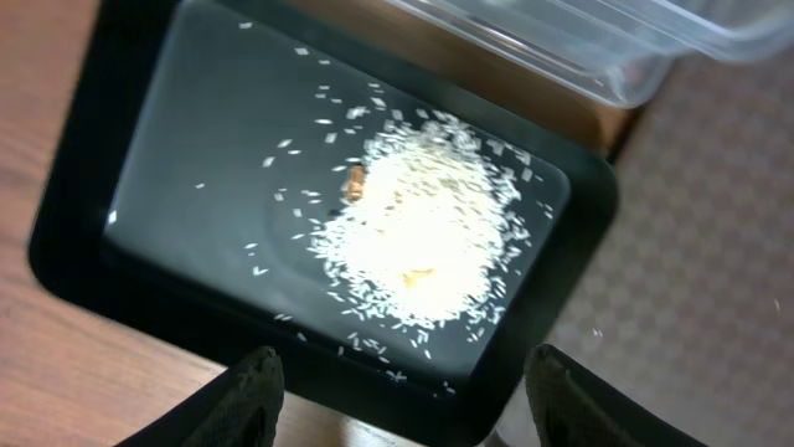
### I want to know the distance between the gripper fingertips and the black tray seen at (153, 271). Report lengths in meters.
roughly 0.218 m

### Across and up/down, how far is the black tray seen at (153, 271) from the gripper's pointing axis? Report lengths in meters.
0.154 m left, then 0.064 m down

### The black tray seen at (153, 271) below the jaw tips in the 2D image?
no

